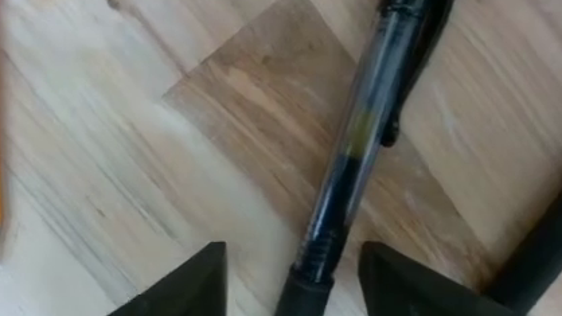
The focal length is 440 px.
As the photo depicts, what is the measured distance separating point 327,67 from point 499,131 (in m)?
0.039

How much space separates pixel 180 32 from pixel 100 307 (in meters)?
0.073

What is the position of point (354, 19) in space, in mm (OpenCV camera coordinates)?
(15, -28, 92)

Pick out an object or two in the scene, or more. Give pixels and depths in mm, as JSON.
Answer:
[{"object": "pen", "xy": [358, 156], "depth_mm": 92}]

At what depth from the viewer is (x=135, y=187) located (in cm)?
10.3

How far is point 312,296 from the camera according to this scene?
97 mm

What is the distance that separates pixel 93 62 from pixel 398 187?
0.074m

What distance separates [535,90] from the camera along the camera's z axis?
9.2 cm

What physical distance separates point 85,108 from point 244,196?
0.042 metres

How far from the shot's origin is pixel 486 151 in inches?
3.76

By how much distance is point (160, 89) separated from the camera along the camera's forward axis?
98 mm

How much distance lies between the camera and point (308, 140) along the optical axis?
9.8 cm

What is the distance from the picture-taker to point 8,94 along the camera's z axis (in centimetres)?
10.1

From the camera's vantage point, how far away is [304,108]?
0.097m

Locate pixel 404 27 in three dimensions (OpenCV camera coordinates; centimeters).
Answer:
(2.4, -2.5, 8.7)
